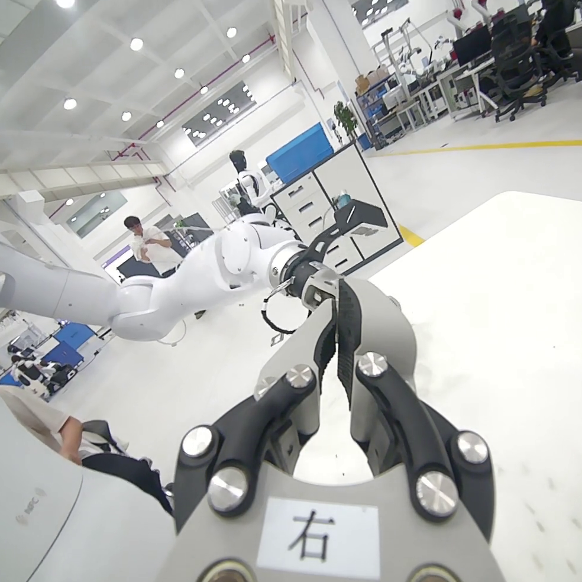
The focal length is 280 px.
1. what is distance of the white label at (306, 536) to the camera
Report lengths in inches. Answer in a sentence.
The white label at (306, 536) sits 2.0 inches from the camera.
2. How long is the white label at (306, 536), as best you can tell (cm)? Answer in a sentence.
In real life, the white label at (306, 536) is about 2.2 centimeters long.
